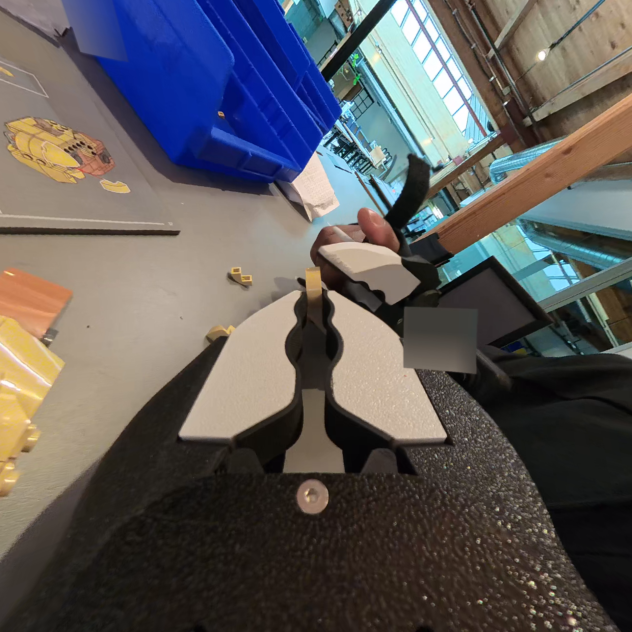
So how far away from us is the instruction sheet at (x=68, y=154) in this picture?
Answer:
16.5 centimeters
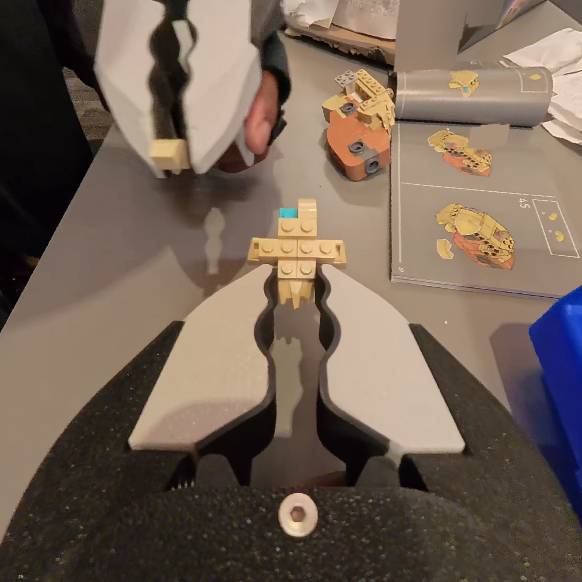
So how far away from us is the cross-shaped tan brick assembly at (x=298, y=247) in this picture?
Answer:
13.5 centimeters
